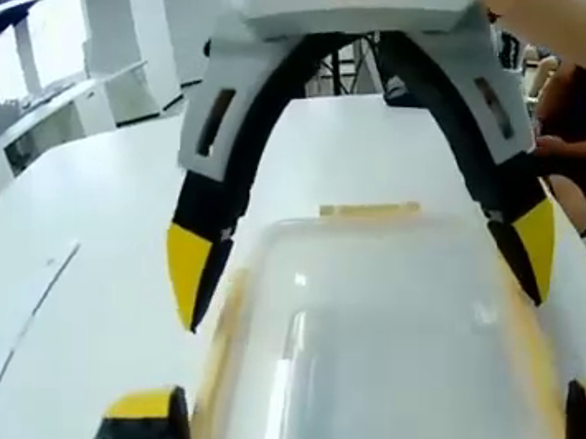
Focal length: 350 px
extra depth of point (108, 38) over point (200, 297) - 3.155 metres
point (217, 96) depth - 0.127 metres
3D dist point (151, 188) to point (200, 297) - 0.378 metres
estimated depth of point (151, 188) - 0.475 metres
point (108, 38) ↔ point (288, 316) distance - 4.385 metres
true distance point (76, 287) to point (217, 96) - 0.319 metres
depth diff point (76, 287) - point (288, 316) - 0.078 metres
point (113, 226) depth - 0.414 metres
